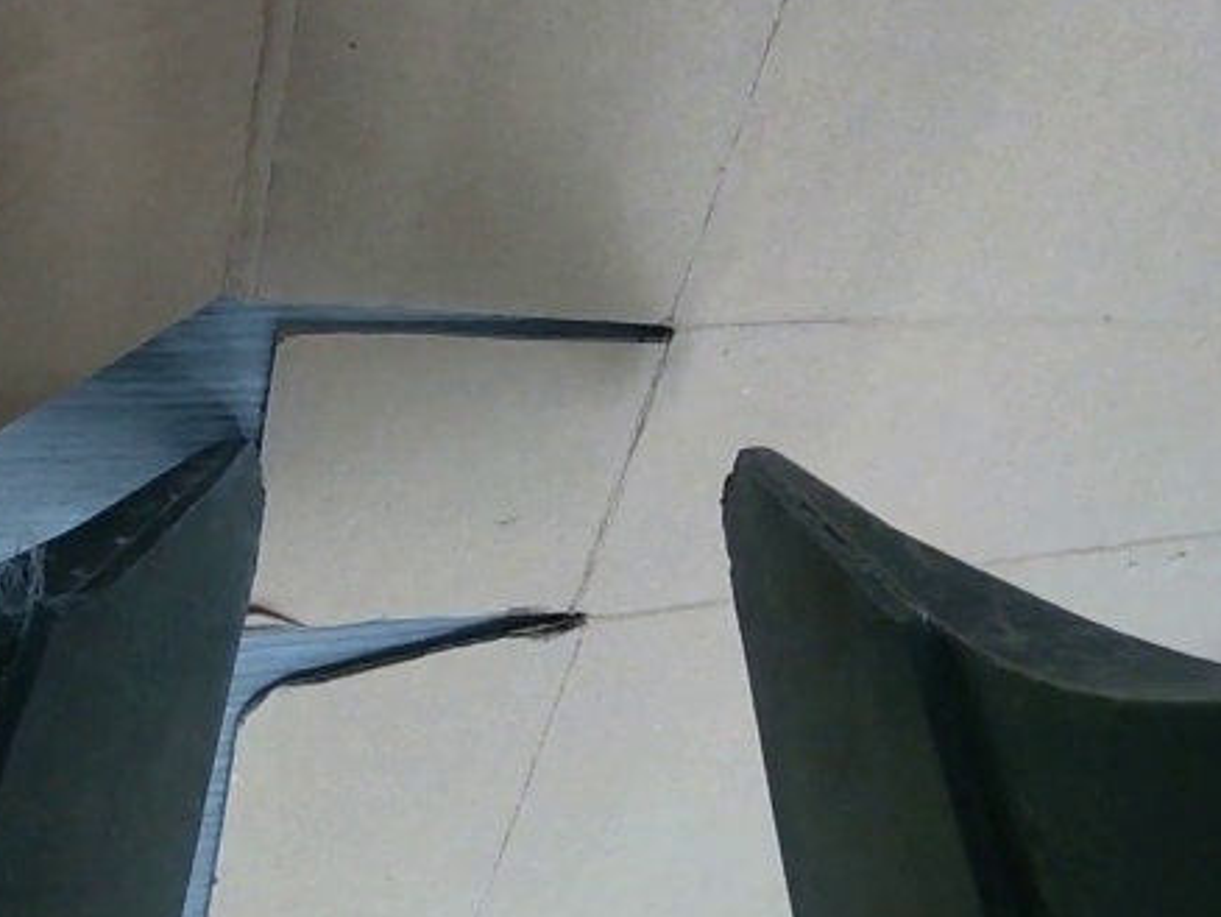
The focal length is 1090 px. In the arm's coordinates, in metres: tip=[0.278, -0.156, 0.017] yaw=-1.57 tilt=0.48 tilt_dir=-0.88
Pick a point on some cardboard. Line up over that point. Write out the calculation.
Cardboard: at (441, 469)
Spot straight below the gripper: (456, 415)
Offset right in the image ≈ -0.002 m
Offset up in the image ≈ -0.010 m
Image right, in the arm's axes = (cos(yaw), sin(yaw)) = (cos(-1.57), sin(-1.57)) = (0.001, -1.000)
Image up, in the arm's axes = (-sin(yaw), cos(yaw)) = (1.000, 0.001)
Move = offset right × image right + offset up × image up = -0.002 × (0.001, -1.000) + (-0.010) × (1.000, 0.001) = (-0.010, 0.002) m
Goal = tip + move = (0.278, -0.156) + (-0.010, 0.002) = (0.268, -0.154) m
Length of the move = √((-0.010)² + 0.002²) = 0.010 m
Already lined up (within 0.02 m)? 0.010 < 0.02, so yes
